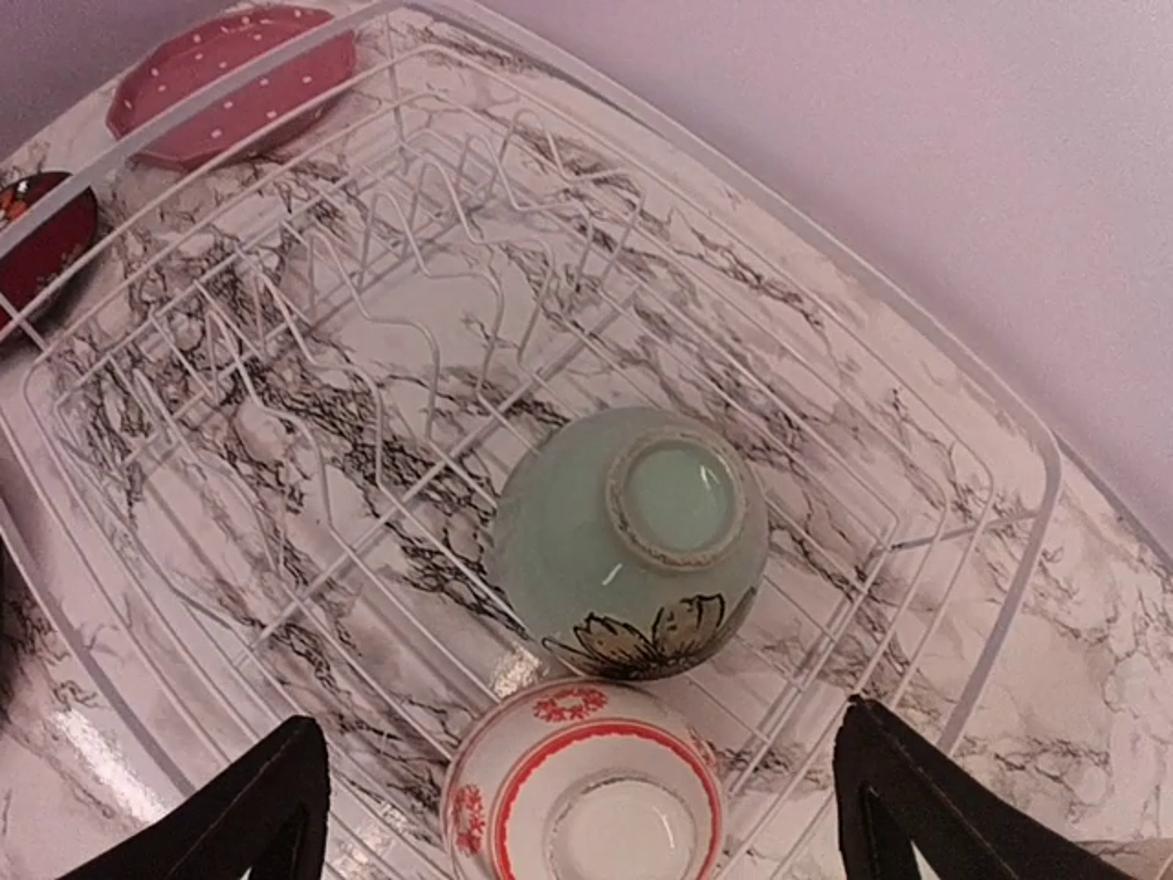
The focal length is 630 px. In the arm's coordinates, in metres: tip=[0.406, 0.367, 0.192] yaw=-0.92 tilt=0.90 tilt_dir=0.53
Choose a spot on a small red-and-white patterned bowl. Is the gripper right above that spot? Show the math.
Small red-and-white patterned bowl: pixel (580, 780)
Going straight down, the gripper lands at: (523, 734)
Gap right in the image ≈ 0.018 m
Gap up in the image ≈ -0.015 m
Image right, in the arm's axes = (cos(yaw), sin(yaw)) = (cos(-0.92), sin(-0.92)) = (0.606, -0.796)
Image up, in the arm's axes = (-sin(yaw), cos(yaw)) = (0.796, 0.606)
Move = gap right × image right + gap up × image up = 0.018 × (0.606, -0.796) + (-0.015) × (0.796, 0.606) = (-0.001, -0.023) m
Goal = tip + move = (0.406, 0.367) + (-0.001, -0.023) = (0.405, 0.344) m
Length of the move = √((-0.001)² + (-0.023)²) = 0.023 m
Lined up (within 0.02 m)? 0.023 ≥ 0.02, so no
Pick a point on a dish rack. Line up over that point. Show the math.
Dish rack: pixel (295, 384)
Going straight down, the gripper lands at: (523, 734)
Gap right in the image ≈ -0.116 m
Gap up in the image ≈ 0.161 m
Image right, in the arm's axes = (cos(yaw), sin(yaw)) = (cos(-0.92), sin(-0.92)) = (0.606, -0.796)
Image up, in the arm's axes = (-sin(yaw), cos(yaw)) = (0.796, 0.606)
Move = gap right × image right + gap up × image up = -0.116 × (0.606, -0.796) + 0.161 × (0.796, 0.606) = (0.058, 0.190) m
Goal = tip + move = (0.406, 0.367) + (0.058, 0.190) = (0.464, 0.557) m
Length of the move = √(0.058² + 0.190²) = 0.199 m
Lined up before moving (within 0.02 m)? 0.199 ≥ 0.02, so no
